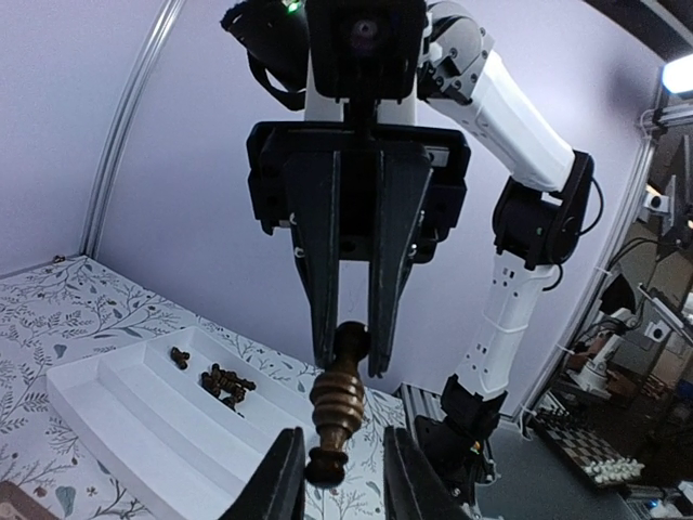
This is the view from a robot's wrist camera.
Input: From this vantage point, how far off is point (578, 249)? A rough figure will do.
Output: Roughly 64 centimetres.
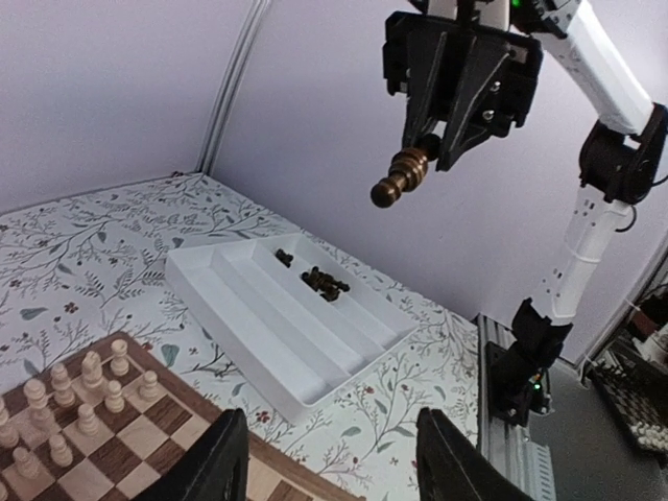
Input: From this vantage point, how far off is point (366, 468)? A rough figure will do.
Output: Roughly 30 centimetres.
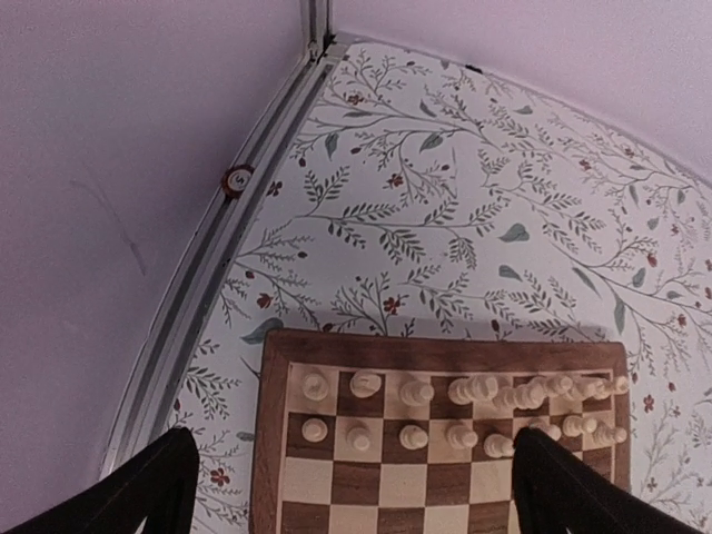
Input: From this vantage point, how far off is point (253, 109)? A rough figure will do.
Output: Roughly 37 centimetres.
